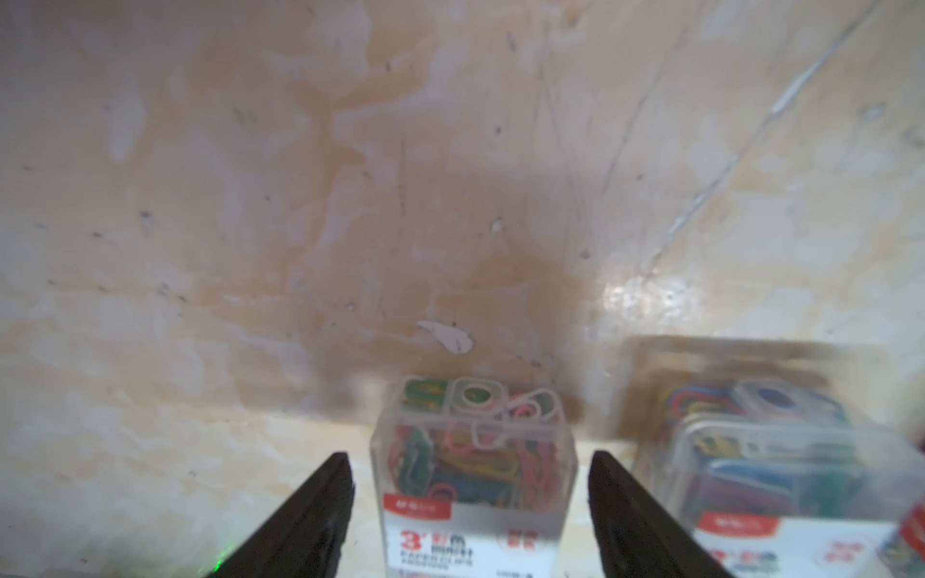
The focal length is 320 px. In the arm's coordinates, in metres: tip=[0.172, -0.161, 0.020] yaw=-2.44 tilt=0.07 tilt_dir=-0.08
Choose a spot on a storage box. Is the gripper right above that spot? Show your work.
Storage box: pixel (473, 444)
Where the gripper would land: (466, 469)
Offset right in the image ≈ 0.002 m
Offset up in the image ≈ 0.021 m
Image right, in the arm's axes = (cos(yaw), sin(yaw)) = (cos(-2.44), sin(-2.44)) = (-0.764, -0.645)
Image up, in the arm's axes = (-sin(yaw), cos(yaw)) = (0.645, -0.764)
Move = offset right × image right + offset up × image up = 0.002 × (-0.764, -0.645) + 0.021 × (0.645, -0.764) = (0.012, -0.017) m
Goal = tip + move = (0.172, -0.161) + (0.012, -0.017) = (0.184, -0.178) m
Distance to move = √(0.012² + (-0.017)²) = 0.021 m
Lined up (within 0.02 m)? 0.021 ≥ 0.02, so no
